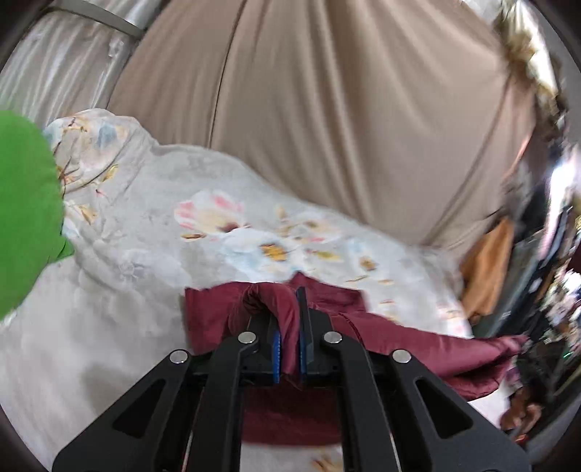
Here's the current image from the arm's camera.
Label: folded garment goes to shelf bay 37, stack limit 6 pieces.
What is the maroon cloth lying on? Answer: The maroon cloth is lying on a pale bedspread with a floral pattern.
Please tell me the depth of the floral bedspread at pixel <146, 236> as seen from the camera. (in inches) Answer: about 15.3 inches
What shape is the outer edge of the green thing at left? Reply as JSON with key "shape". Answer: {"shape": "rounded"}
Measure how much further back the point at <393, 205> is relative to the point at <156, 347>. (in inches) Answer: about 21.3 inches
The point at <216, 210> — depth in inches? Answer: about 21.4 inches
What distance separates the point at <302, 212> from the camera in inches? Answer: about 28.7 inches
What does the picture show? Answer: A black gripper reaches over a floral-covered bed where a maroon garment or cloth is spread out, with a beige fabric backdrop behind.
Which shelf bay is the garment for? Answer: The garment goes to shelf bay 37.
